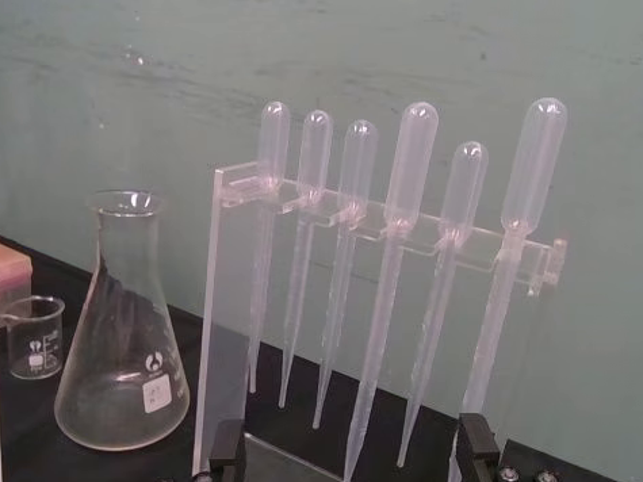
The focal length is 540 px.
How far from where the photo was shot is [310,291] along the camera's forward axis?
72.8 centimetres

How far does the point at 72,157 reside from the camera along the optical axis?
0.908m

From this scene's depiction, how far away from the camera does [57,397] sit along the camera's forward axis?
0.336m

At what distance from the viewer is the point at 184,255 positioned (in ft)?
2.773

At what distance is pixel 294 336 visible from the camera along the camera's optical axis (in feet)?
0.891

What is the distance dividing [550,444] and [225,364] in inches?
20.16

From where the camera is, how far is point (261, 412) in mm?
381

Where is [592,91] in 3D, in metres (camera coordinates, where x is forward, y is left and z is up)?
(0.531, -0.271, 0.150)

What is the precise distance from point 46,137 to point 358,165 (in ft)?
2.850

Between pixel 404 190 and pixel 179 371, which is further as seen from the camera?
pixel 179 371

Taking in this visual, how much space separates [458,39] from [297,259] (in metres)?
0.425

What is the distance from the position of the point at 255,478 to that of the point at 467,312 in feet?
1.264

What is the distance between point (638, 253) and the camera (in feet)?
1.795

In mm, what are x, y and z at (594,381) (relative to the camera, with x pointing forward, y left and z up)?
(598, -309, -159)

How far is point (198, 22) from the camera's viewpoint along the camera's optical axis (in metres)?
0.723

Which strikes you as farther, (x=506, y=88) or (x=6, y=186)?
(x=6, y=186)

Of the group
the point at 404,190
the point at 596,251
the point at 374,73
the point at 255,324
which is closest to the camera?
the point at 404,190

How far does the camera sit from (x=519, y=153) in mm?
204

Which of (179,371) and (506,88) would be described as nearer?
(179,371)

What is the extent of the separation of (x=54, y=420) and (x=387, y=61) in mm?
495

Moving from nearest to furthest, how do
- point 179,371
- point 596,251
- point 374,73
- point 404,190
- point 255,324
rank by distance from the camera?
point 404,190 < point 255,324 < point 179,371 < point 596,251 < point 374,73

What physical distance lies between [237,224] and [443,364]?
47.4 cm

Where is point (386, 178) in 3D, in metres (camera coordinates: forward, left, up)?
(0.657, -0.080, 0.077)
